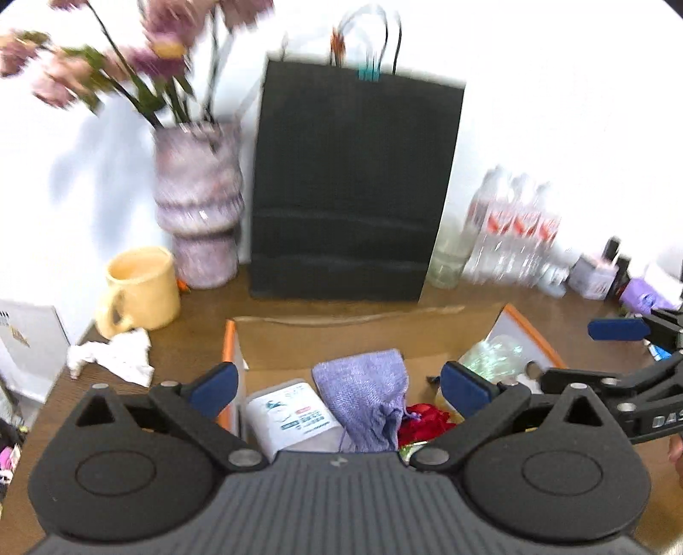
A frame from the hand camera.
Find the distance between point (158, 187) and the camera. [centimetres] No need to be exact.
37 cm

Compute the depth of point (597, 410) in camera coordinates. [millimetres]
63 mm

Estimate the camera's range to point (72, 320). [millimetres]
596 mm

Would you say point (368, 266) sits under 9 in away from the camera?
No

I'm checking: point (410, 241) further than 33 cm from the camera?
Yes

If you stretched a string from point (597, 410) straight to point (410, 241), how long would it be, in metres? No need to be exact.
0.39 m

